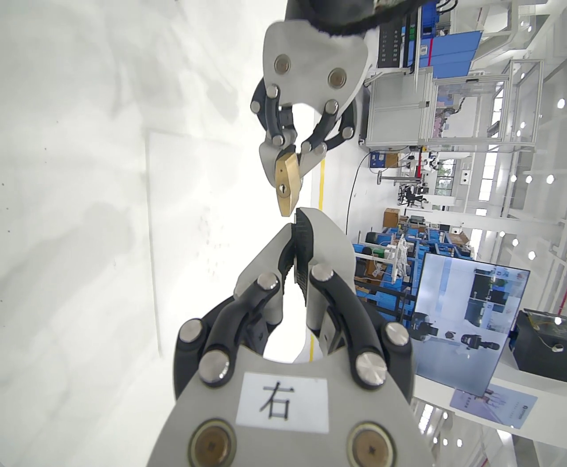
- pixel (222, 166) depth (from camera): 31.8 cm
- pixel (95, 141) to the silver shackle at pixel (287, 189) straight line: 20.1 cm
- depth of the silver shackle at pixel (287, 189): 16.8 cm
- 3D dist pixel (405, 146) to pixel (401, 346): 349.0 cm
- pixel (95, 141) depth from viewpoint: 19.3 cm
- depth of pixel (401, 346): 7.0 cm
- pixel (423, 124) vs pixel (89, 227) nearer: pixel (89, 227)
